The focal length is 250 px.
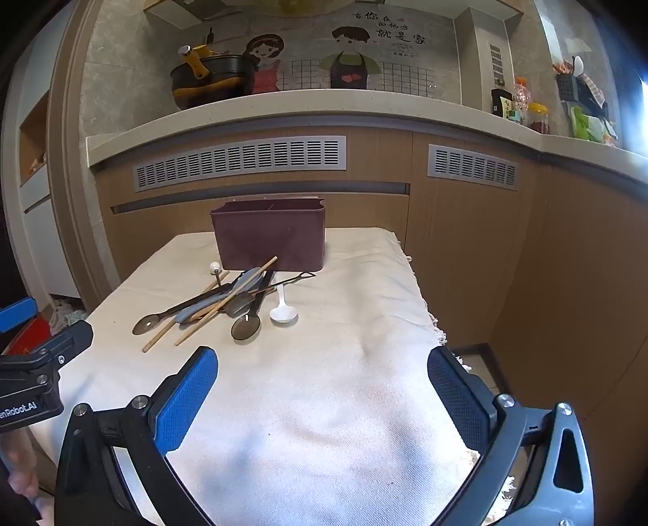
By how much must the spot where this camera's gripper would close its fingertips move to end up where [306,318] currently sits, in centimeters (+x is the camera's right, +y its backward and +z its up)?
(-2.1, -17.2, -1.6)

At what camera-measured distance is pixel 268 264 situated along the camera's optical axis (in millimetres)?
374

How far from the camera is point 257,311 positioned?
31.0cm

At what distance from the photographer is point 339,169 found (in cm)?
52.1

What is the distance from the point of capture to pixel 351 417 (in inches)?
7.17

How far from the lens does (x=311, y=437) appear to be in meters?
0.166

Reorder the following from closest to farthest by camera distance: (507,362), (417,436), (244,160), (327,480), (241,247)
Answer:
(327,480) → (417,436) → (241,247) → (244,160) → (507,362)

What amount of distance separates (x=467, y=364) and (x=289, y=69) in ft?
4.658

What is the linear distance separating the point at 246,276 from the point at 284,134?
1.103 ft

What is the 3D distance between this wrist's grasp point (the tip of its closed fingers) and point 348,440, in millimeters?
100

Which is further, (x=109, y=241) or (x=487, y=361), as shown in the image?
(x=487, y=361)

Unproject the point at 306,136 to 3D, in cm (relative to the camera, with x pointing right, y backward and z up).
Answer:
(-3.6, -48.7, 30.4)

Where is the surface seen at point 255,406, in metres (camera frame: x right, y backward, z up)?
(-0.059, -0.193, -0.116)

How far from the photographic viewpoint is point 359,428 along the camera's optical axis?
17.2 centimetres

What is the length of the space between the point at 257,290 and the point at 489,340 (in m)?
0.859

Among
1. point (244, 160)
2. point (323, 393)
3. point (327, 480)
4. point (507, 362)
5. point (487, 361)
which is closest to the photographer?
point (327, 480)

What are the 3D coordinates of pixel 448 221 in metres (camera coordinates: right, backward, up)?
(0.316, -0.563, 0.134)

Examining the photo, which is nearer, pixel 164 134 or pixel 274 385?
pixel 274 385

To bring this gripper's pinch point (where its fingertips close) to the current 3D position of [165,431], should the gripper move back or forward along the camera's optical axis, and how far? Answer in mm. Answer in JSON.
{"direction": "back", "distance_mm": 71}

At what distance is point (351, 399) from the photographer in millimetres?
198

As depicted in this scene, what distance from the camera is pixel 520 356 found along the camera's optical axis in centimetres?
57.5

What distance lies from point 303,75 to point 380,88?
341 mm

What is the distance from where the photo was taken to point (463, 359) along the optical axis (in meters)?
0.811

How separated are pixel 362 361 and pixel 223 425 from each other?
5.72 inches

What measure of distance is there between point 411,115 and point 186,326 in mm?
567

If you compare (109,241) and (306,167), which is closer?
(306,167)

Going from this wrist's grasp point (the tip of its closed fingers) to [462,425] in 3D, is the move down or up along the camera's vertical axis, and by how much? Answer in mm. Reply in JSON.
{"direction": "down", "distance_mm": 18}
